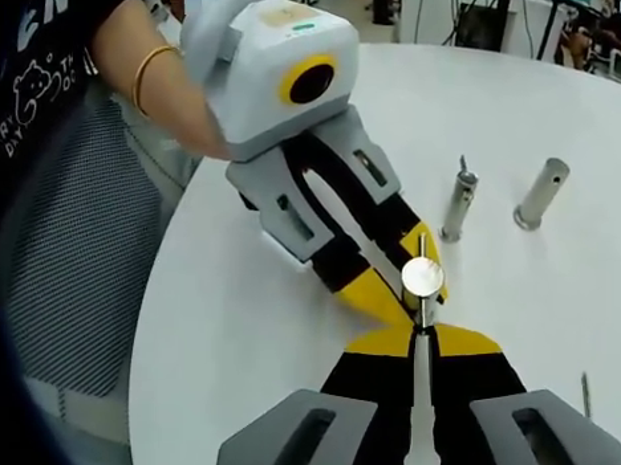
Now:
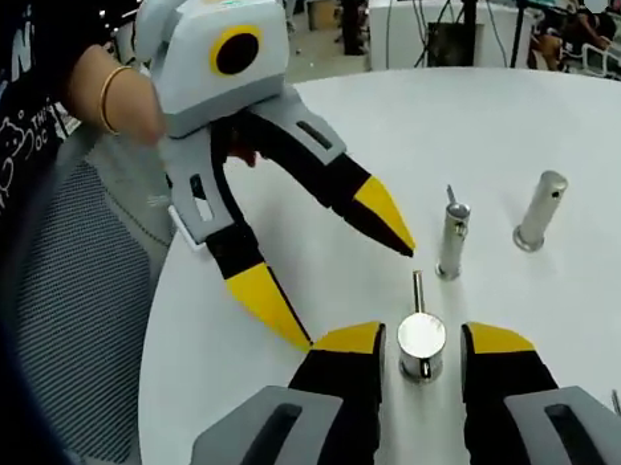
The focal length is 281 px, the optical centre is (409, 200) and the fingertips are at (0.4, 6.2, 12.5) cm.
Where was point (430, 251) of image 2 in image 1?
[437, 212]
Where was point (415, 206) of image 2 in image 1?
[429, 171]
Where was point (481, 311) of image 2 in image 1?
[474, 276]
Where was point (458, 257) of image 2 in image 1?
[461, 222]
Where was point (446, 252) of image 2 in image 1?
[451, 215]
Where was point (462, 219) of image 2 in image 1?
[470, 185]
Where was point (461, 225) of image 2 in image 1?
[468, 191]
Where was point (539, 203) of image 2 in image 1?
[541, 186]
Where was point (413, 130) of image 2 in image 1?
[435, 103]
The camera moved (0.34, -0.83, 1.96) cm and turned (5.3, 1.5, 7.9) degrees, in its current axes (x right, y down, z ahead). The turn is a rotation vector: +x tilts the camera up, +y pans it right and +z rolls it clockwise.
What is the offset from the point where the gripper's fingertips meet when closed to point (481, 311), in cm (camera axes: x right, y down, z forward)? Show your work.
Match in image 1: (474, 276)
Lens distortion: too large to triangulate
Depth ~ 17.0 cm
Right of the camera ~ 4.7 cm
Down from the camera ~ 7.4 cm
Offset = (right, down, depth) - fingertips = (4.7, 7.4, 17.0) - (0.4, 6.2, 12.5) = (4.3, 1.2, 4.5) cm
If I closed now, would that point be between the fingertips? no
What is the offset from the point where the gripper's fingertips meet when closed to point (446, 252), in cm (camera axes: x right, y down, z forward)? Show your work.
Match in image 1: (451, 215)
Lens distortion: too large to triangulate
Depth ~ 17.0 cm
Right of the camera = (x - centre x) * depth / focal length = (446 - 409) * 17.0 / 281 = 2.2 cm
Down from the camera = (y - centre y) * depth / focal length = (252 - 200) * 17.0 / 281 = 3.1 cm
Offset = (right, down, depth) - fingertips = (2.2, 3.1, 17.0) - (0.4, 6.2, 12.5) = (1.8, -3.1, 4.5) cm
If I closed now, would that point be between the fingertips? no
